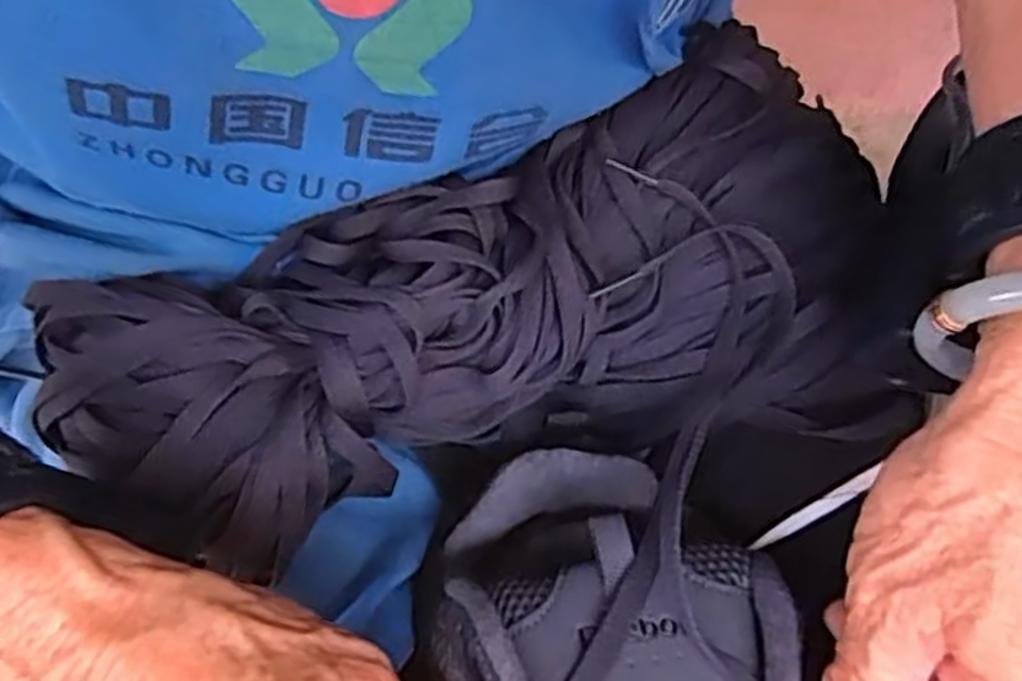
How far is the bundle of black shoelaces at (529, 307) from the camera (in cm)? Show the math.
Opposite edges: (33, 424), (886, 212)
Actual size: about 31.2 cm
Size in the image = sqrt((886 - 33)^2 + (424 - 212)^2) = 879 px
Focal length: about 880 px
Depth = focal length * actual size / size in the image = 880 * 31.2 / 879 = 31.2 cm
